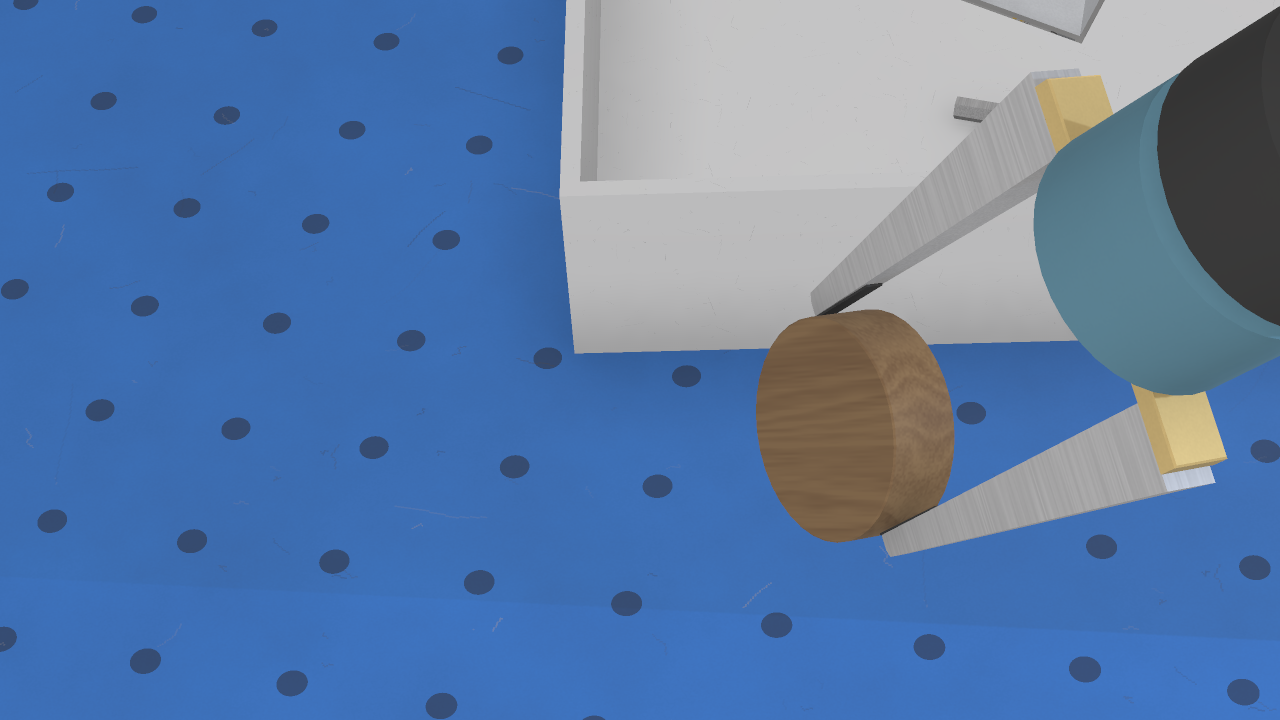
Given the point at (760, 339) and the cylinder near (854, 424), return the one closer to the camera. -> the cylinder near (854, 424)
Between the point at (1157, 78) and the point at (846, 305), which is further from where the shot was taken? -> the point at (1157, 78)
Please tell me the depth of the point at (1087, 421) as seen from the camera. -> 37.3 inches
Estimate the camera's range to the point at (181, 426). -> 37.9 inches
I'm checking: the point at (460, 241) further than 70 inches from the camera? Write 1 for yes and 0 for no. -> 0
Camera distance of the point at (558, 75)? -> 42.0 inches
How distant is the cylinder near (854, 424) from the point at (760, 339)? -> 7.5 inches
